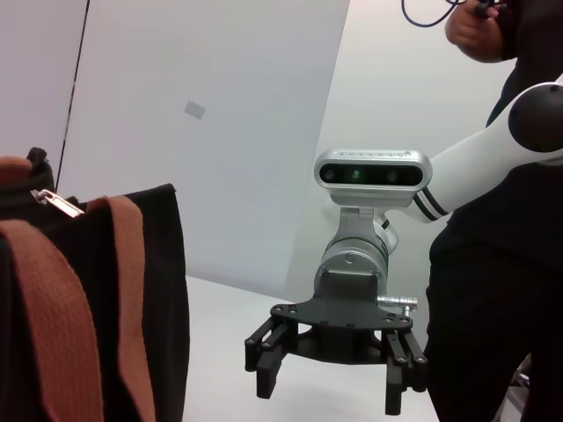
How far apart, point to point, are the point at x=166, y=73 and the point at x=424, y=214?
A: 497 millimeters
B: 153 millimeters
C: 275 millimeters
A: 497 millimeters
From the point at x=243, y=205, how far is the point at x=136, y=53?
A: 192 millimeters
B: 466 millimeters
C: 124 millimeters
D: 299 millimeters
D: 299 millimeters
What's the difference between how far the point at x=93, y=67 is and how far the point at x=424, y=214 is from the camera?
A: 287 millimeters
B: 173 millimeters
A: 287 millimeters
